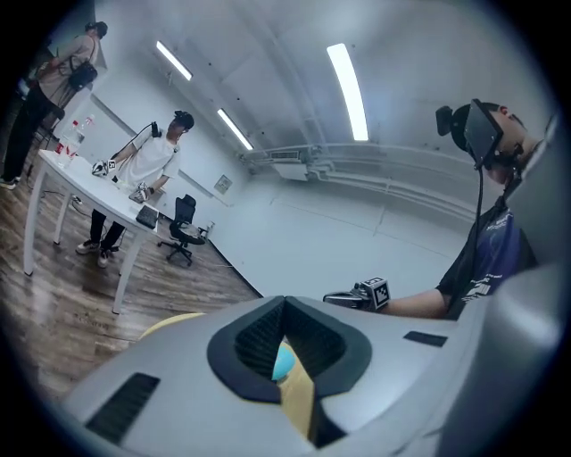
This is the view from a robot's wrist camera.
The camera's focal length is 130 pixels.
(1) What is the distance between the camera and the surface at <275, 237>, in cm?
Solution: 394.3 cm
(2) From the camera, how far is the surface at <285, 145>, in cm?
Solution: 417.6 cm
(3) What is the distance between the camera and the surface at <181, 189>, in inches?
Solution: 169.1 in
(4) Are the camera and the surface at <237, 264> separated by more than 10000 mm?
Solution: no
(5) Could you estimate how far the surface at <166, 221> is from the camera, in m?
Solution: 3.927 m
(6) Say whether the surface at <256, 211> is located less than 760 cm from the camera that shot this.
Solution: yes
